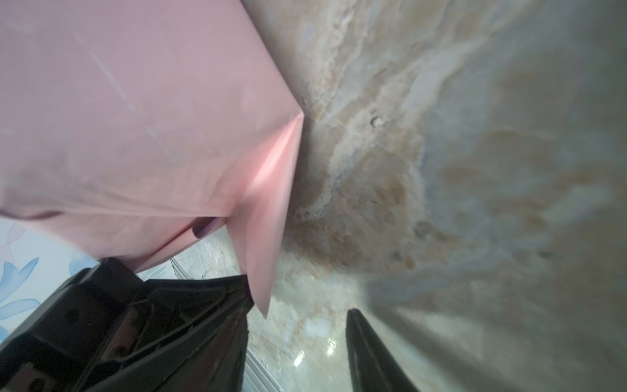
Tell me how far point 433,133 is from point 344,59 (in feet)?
0.119

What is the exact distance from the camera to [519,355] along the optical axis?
0.061 metres

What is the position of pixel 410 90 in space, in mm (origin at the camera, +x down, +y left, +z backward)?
(-28, -32, -62)

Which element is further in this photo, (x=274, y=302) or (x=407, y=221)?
(x=274, y=302)

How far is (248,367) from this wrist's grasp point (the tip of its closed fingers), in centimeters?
3.2

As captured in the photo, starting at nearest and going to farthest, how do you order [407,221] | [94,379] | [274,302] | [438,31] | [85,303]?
[438,31], [407,221], [94,379], [85,303], [274,302]

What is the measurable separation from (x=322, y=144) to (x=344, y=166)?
0.012 meters

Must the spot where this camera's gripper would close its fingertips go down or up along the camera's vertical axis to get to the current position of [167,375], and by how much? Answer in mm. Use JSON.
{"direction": "down", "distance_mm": 26}

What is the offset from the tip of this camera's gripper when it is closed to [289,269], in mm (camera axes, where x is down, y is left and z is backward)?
(-5, 4, -49)

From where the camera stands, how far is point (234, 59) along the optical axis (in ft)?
0.248

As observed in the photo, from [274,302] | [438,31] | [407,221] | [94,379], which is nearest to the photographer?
[438,31]

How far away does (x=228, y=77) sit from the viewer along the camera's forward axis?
75 millimetres

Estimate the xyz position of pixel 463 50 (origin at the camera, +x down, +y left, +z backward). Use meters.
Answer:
(-0.032, -0.039, -0.051)

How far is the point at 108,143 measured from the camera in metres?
0.067

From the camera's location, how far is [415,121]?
0.206 ft

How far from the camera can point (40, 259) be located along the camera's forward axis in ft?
1.686

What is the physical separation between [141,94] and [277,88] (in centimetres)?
4.4

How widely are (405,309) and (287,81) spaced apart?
9.7cm

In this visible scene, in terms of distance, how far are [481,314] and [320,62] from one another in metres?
0.092

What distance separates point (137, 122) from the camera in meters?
0.067

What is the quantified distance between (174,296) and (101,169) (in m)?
0.091

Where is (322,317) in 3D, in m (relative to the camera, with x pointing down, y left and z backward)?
(0.068, -0.015, -0.131)

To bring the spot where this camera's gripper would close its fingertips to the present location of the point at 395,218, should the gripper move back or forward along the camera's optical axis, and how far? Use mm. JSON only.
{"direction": "back", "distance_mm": 18}

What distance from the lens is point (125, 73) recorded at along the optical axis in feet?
0.200

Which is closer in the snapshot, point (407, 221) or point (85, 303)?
point (407, 221)

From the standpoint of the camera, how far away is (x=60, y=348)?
0.103 metres

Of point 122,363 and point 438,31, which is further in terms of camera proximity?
point 122,363
